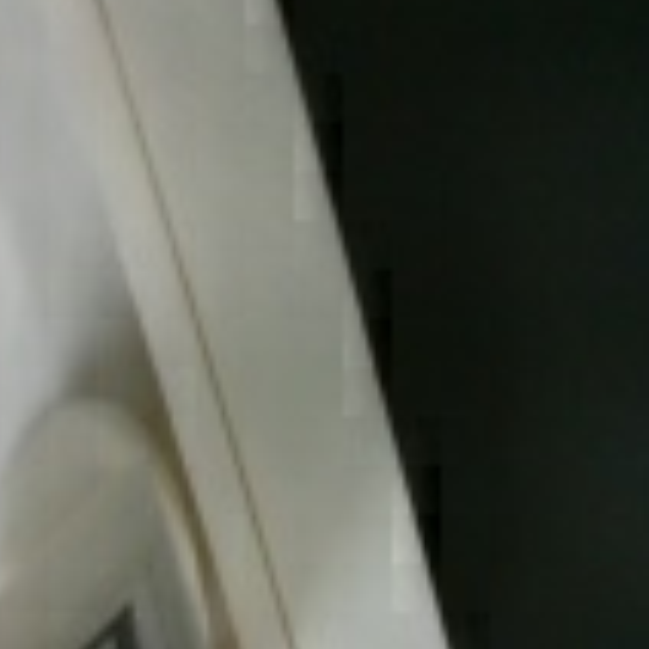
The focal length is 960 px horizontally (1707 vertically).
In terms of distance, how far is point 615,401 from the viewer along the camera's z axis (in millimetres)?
178

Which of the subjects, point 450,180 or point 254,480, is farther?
point 450,180

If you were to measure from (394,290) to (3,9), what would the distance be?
6.8 cm

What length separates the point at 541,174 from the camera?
0.560 feet

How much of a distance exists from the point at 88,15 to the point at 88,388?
1.65 inches

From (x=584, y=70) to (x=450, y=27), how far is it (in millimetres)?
24

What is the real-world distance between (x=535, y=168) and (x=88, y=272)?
2.97 inches

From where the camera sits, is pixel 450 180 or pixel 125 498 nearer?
pixel 125 498

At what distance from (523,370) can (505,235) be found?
0.01 m

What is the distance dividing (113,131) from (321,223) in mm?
29

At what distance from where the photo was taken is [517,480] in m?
0.17

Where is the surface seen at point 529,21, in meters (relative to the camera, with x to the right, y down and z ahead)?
(0.033, -0.028, 0.167)

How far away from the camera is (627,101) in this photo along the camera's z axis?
17.3 centimetres

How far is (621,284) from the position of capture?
17.6 cm

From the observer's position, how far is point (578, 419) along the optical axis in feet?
0.58

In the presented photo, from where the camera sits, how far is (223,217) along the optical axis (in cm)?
13.0

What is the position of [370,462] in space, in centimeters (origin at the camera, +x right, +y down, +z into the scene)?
(0.6, 1.1, 13.8)

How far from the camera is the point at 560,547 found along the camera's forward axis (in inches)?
7.04

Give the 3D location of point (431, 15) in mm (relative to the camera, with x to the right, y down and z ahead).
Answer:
(17, -28, 163)

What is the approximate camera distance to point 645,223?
6.95 inches

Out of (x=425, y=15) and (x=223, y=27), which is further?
(x=425, y=15)
